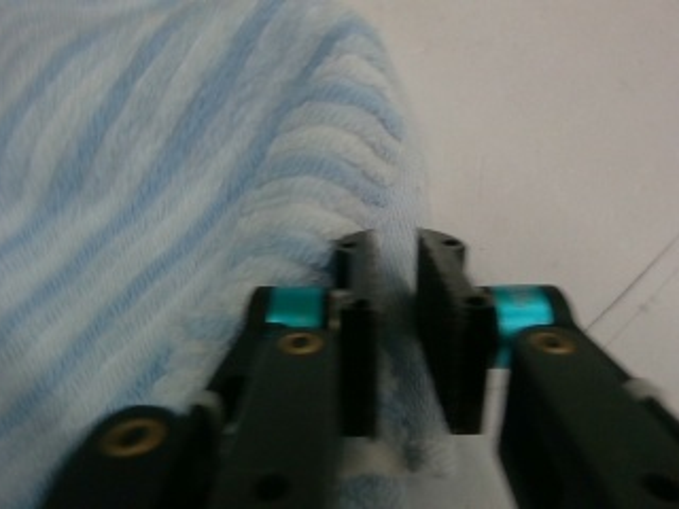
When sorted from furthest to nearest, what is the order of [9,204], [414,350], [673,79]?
[673,79] > [9,204] > [414,350]

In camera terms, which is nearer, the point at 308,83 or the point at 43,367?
the point at 43,367

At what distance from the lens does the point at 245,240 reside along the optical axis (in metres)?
0.10

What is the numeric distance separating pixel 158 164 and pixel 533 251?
0.320 ft

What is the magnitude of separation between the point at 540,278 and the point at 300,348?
0.233 feet

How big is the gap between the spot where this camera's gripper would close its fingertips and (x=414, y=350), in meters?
0.02

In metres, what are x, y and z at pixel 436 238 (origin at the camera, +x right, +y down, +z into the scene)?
(0.020, -0.003, 0.095)

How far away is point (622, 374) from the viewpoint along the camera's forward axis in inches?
2.51

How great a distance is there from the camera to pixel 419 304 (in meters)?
0.10

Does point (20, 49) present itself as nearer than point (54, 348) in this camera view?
No

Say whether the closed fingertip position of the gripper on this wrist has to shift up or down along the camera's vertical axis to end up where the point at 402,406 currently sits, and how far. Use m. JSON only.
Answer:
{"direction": "down", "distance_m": 0.021}

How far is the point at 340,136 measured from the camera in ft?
0.36

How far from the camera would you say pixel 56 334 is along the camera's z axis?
9.8cm

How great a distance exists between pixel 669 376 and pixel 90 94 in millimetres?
164

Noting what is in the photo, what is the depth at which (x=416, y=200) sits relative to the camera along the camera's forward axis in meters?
0.11

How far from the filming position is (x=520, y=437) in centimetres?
6.3

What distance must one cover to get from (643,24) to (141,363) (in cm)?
17.6

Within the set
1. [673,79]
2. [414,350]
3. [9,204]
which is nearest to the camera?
[414,350]

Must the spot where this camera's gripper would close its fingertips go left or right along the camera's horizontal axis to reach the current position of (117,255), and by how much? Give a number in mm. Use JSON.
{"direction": "left", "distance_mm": 61}

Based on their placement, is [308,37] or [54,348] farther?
[308,37]

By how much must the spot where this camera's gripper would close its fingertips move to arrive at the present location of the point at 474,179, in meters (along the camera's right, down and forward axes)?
(0.026, -0.029, 0.011)

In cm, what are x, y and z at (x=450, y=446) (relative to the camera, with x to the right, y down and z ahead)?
(2.1, 3.6, 8.5)

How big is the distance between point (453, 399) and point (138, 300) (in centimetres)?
6.9

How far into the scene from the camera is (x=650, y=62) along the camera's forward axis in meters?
0.14

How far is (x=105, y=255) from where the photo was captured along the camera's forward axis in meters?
0.10

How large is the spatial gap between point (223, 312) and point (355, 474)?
0.133ft

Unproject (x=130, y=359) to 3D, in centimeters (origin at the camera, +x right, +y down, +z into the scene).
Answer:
(-4.3, 2.2, 9.5)
